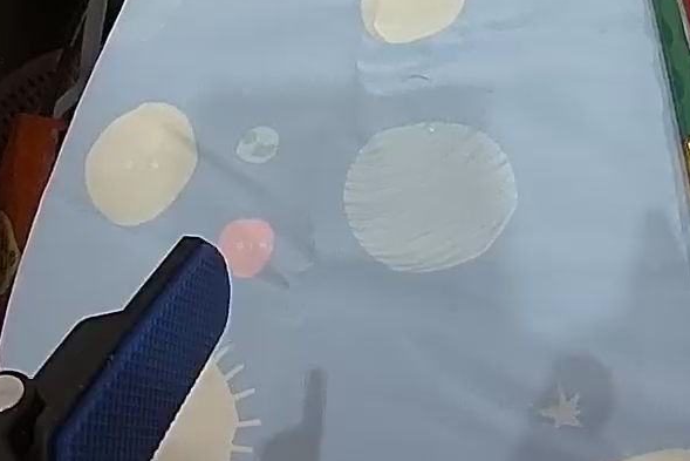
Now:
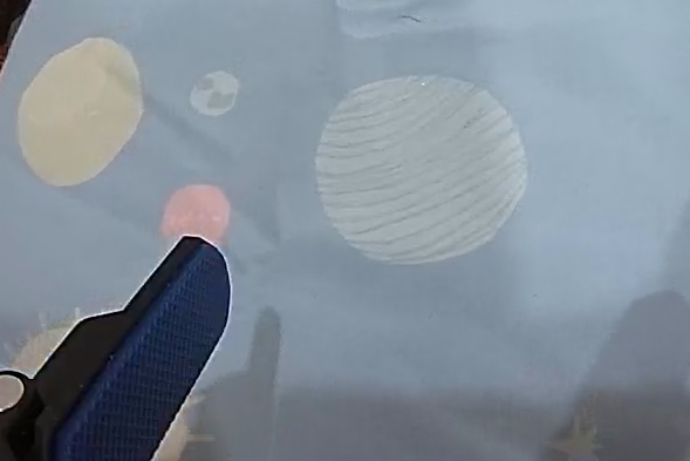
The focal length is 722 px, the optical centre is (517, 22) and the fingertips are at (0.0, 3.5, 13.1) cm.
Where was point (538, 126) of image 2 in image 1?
[526, 157]
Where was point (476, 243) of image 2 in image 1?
[476, 252]
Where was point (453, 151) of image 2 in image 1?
[457, 181]
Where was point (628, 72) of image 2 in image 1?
[599, 109]
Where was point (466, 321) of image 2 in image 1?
[469, 315]
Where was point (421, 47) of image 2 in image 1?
[428, 99]
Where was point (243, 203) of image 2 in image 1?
[284, 231]
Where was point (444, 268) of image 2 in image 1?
[451, 273]
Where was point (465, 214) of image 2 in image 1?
[467, 230]
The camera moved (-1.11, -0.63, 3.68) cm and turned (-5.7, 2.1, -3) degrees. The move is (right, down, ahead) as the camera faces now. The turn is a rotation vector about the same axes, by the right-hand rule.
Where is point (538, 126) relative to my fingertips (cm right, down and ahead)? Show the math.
In image 1: (526, 157)
Lens distortion: small
Corrected for the turn = (526, 157) rotated by (5.7, -2.1, 3) degrees = (494, 83)
Disparity in x = 494 - 538 = -44 px
Pixels from centre = 494 - 517 = -23 px
Depth = (focal length × move right - pixels from centre × move ahead) / disparity = (722 × (-1.11) - (-23) × 3.68) / (-44) = (-801.42 - (-84.64)) / (-44) = -716.78 / (-44) = 16.3 cm
Right of the camera = (x - centre x) × depth / focal length = (538 - 517) × 16.3 / 722 = 0.5 cm
Down from the camera = (y - centre y) × depth / focal length = (126 - 22) × 16.3 / 722 = 2.3 cm
Offset = (right, down, depth) - fingertips = (0.5, 2.3, 16.3) - (0.0, 3.5, 13.1) = (0.5, -1.2, 3.2) cm
Between the fingers? no
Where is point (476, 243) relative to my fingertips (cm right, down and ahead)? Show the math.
In image 1: (476, 252)
Lens distortion: small
Corrected for the turn = (476, 252) rotated by (5.7, -2.1, 3) degrees = (441, 173)
Disparity in y = 173 - 243 = -70 px
Pixels from centre = 173 - 22 = 151 px
Depth = (focal length × move down - pixels from centre × move ahead) / disparity = (722 × (-0.63) - 151 × 3.68) / (-70) = (-454.86 - 555.68) / (-70) = -1010.54 / (-70) = 14.4 cm
Right of the camera = (x - centre x) × depth / focal length = (476 - 517) × 14.4 / 722 = -0.8 cm
Down from the camera = (y - centre y) × depth / focal length = (243 - 22) × 14.4 / 722 = 4.4 cm
Offset = (right, down, depth) - fingertips = (-0.8, 4.4, 14.4) - (0.0, 3.5, 13.1) = (-0.8, 0.9, 1.3) cm
Between the fingers? maybe
